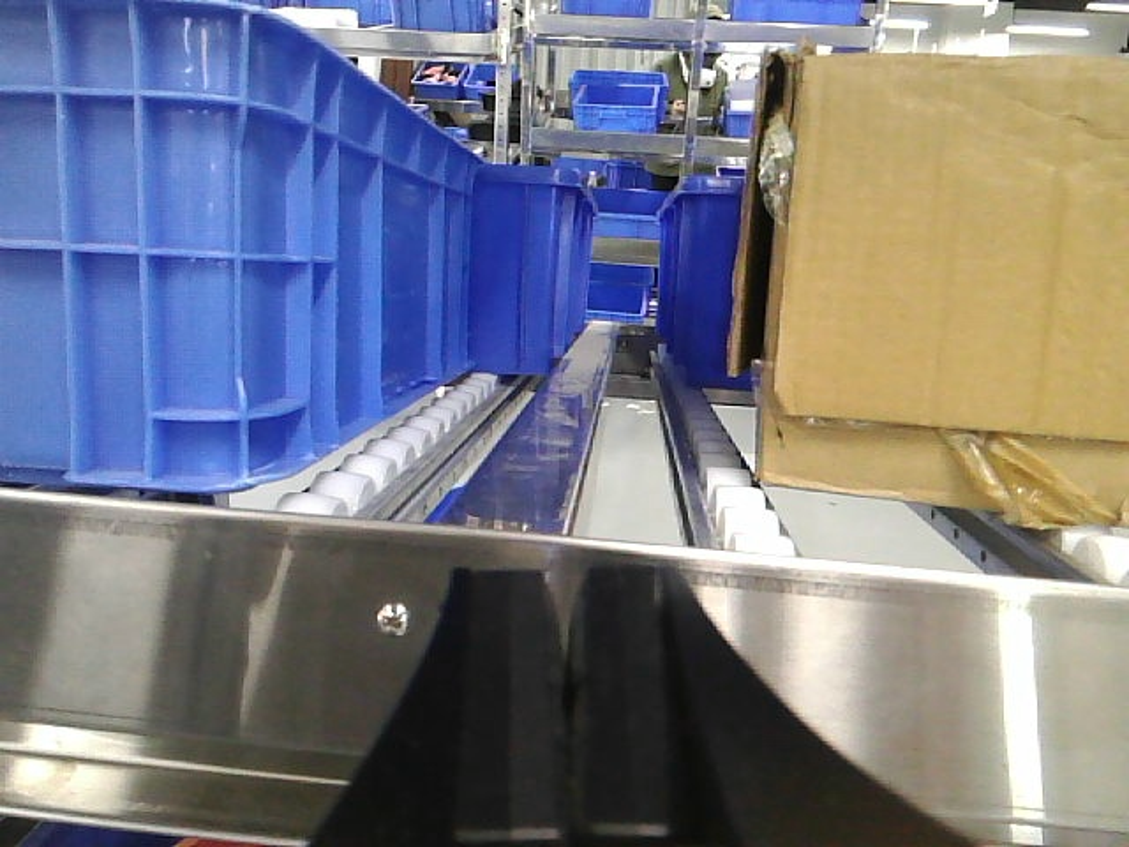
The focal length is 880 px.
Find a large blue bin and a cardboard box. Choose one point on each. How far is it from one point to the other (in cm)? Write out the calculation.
Large blue bin: at (233, 221), depth ≈ 29.2 cm
Cardboard box: at (939, 290), depth ≈ 37.4 cm
Difference in the image plane ≈ 26.8 cm
Depth difference = 37.4 − 29.2 = 8.2 cm
Straight-line distance = √(difference in the image plane² + depth difference²) = √(26.8² + 8.2²) = 28.0 cm
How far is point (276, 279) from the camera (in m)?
0.317
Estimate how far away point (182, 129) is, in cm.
28.0
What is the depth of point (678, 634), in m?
0.095
